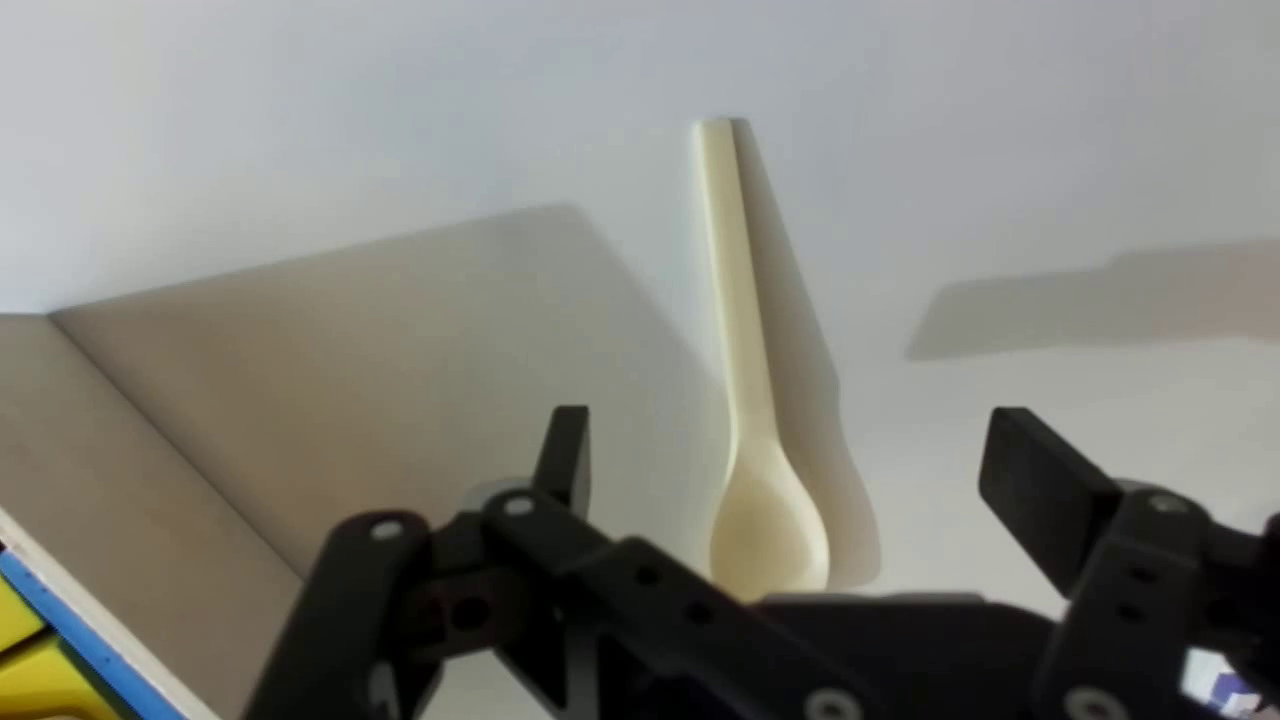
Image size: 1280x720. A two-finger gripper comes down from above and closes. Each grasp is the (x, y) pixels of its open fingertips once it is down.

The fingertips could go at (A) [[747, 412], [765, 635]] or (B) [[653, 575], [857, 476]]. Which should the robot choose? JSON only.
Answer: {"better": "B", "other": "finger_hits_object"}

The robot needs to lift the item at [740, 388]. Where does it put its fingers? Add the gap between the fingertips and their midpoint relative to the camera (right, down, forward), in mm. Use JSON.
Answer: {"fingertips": [[678, 447], [808, 408]], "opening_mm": 40, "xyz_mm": [29, 19, 215]}

